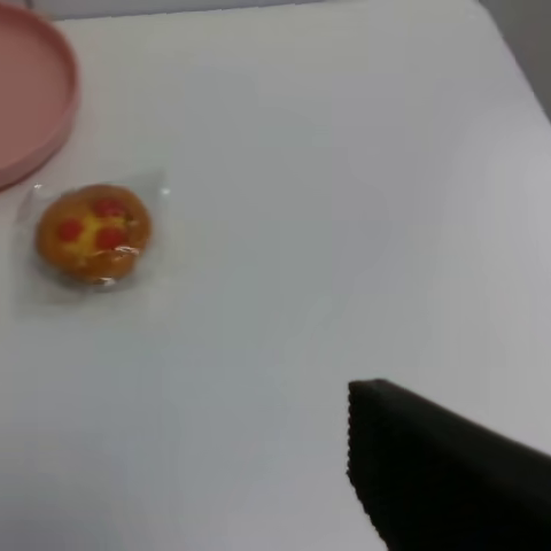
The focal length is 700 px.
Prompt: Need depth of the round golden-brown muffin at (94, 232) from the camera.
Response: That's 17.5 in.

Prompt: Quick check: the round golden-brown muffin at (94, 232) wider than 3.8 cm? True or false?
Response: true

